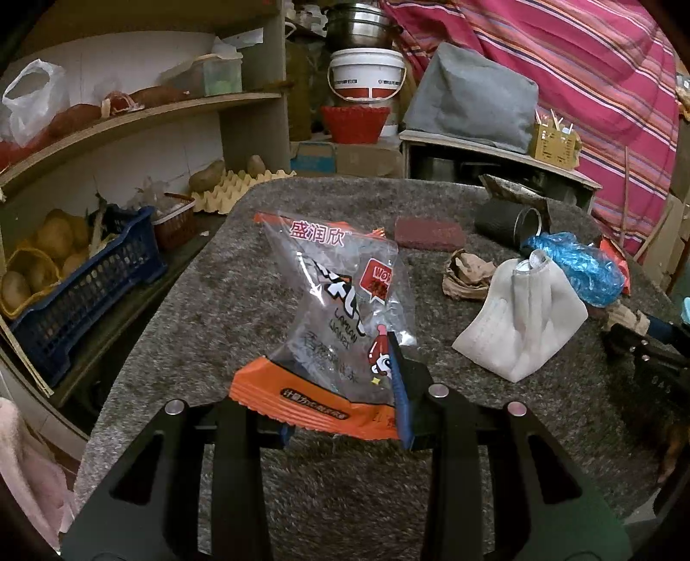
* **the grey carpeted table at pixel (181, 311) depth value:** 214 mm
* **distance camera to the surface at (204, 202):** 626 mm
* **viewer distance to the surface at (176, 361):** 168 mm
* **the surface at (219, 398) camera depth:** 148 mm
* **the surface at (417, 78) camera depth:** 917 mm
